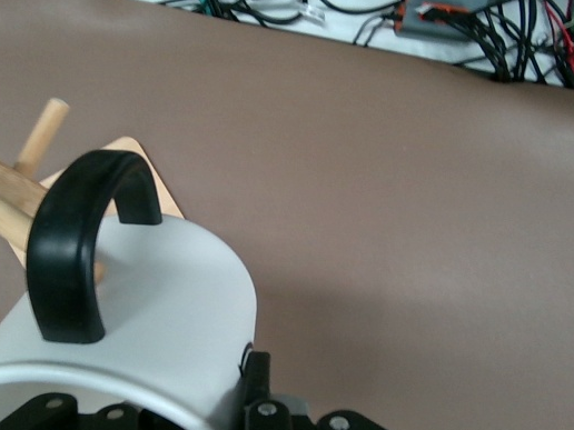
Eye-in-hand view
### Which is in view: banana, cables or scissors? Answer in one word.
Cables

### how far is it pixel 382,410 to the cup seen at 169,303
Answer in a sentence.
That's roughly 40.9 cm.

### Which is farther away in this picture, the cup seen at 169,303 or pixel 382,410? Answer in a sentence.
Pixel 382,410 is the farther one.

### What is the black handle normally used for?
Holding or lifting something

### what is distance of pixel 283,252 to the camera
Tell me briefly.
Roughly 47.1 cm.

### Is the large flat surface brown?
Yes, the large flat surface is brown.

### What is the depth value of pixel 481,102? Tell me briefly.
Looks like 53.8 cm.

